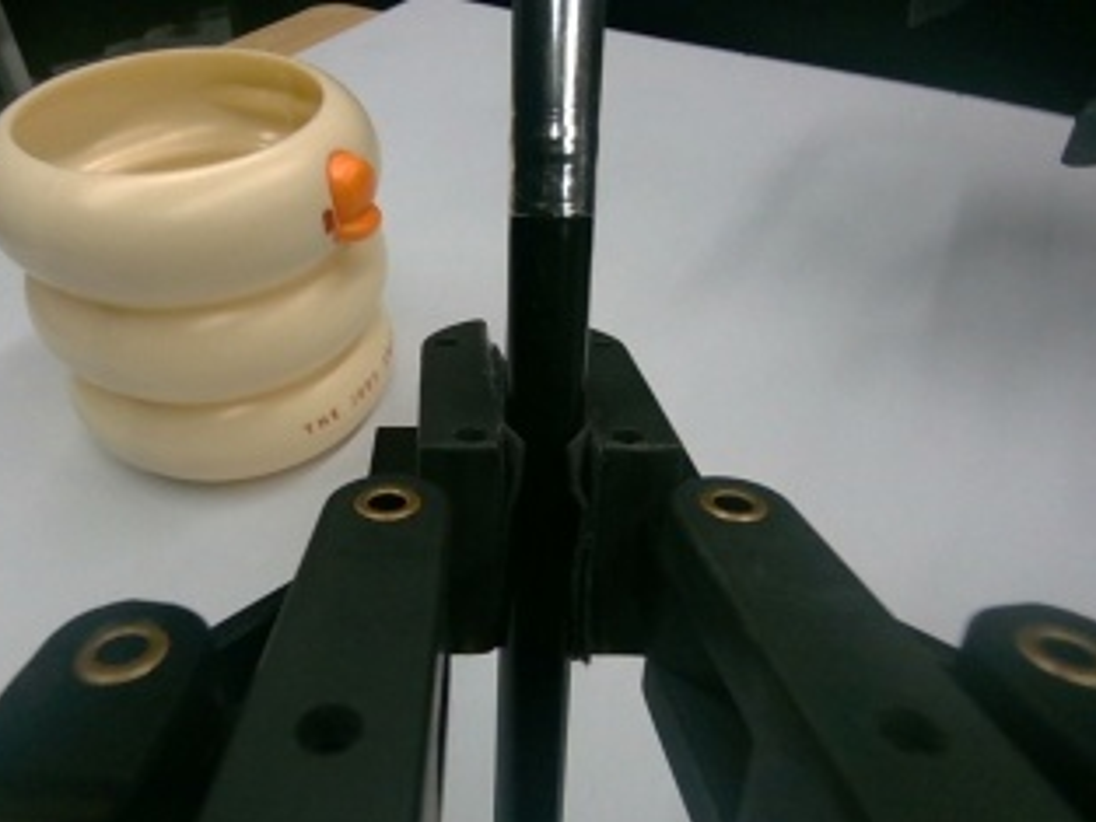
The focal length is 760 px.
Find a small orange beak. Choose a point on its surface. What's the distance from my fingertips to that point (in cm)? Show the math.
Where the fingertips would meet: at (499, 387), depth: about 10.8 cm
Small orange beak: at (355, 218), depth: about 19.1 cm
Ahead = object depth - fingertip depth = 19.1 - 10.8 = 8.3 cm
Right of the fingertips: about -3.2 cm
Down from the fingertips: about -4.6 cm
Straight-line distance = sqrt(ahead^2 + right^2 + down^2) = sqrt(8.3^2 + (-3.2)^2 + (-4.6)^2) = 10.0 cm
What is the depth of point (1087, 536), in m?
0.223
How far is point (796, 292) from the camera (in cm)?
31.1
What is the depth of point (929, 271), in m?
0.323
